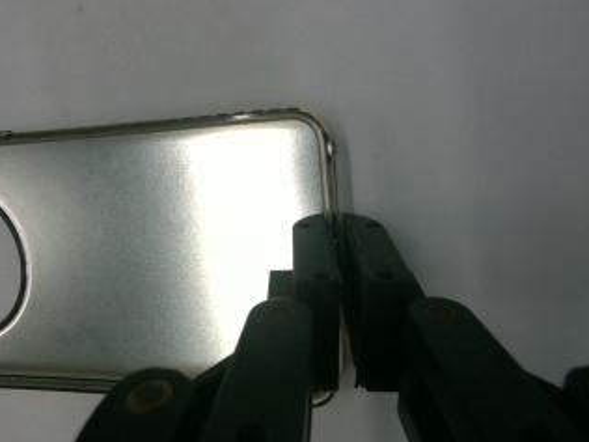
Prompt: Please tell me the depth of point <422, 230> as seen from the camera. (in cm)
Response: 10.6 centimeters.

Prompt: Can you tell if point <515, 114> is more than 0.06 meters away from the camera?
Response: Yes.

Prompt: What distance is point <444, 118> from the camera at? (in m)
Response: 0.102 meters.

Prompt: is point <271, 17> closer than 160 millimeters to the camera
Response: Yes.

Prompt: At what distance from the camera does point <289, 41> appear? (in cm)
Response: 10.9 centimeters.

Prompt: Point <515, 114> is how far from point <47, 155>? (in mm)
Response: 140 millimeters.

